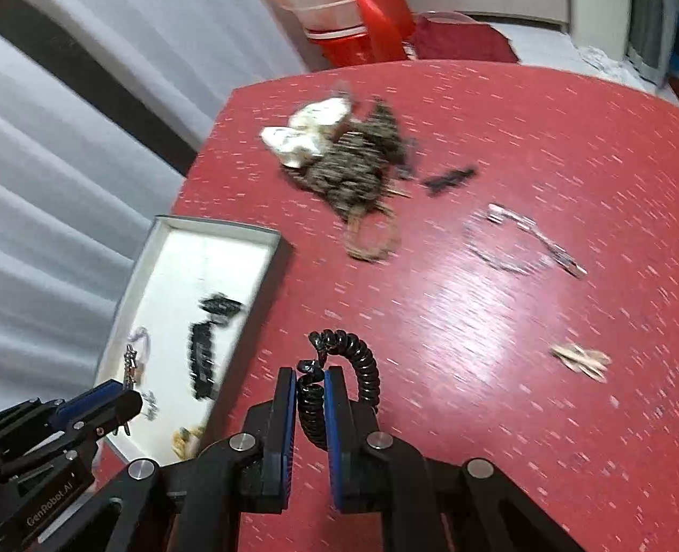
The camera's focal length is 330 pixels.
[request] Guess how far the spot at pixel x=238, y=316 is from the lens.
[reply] about 0.302 metres
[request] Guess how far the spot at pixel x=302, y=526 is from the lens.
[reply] about 0.211 metres
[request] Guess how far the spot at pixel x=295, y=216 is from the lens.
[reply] about 0.326 metres
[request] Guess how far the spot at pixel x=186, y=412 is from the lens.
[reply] about 0.280 metres
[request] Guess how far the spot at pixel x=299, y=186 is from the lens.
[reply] about 0.341 metres
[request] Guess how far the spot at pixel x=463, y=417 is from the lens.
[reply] about 0.211 metres
